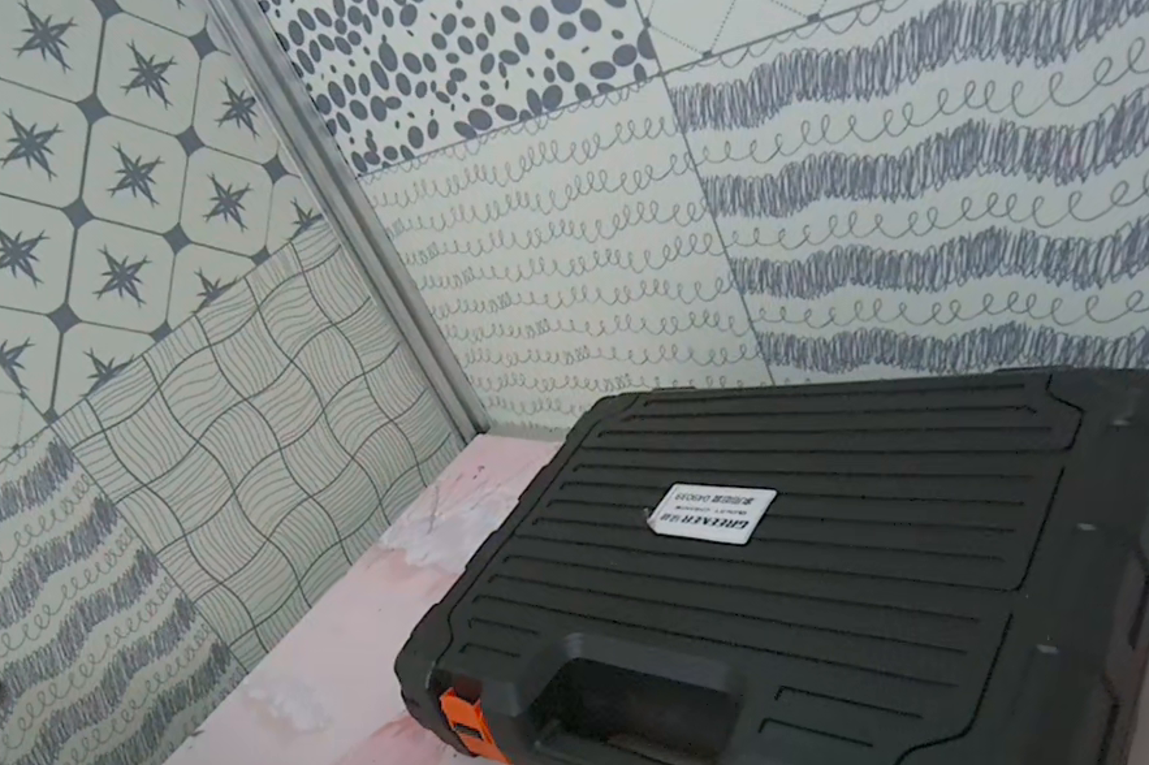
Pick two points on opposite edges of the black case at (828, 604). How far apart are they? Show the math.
Real size ≈ 35.5 cm
Endpoints: (501, 525), (1142, 681)
Size in pixels = √((1142 − 501)² + (681 − 525)²) = 660 px
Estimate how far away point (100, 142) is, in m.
0.722
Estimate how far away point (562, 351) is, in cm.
79.3
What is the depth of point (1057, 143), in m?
0.418
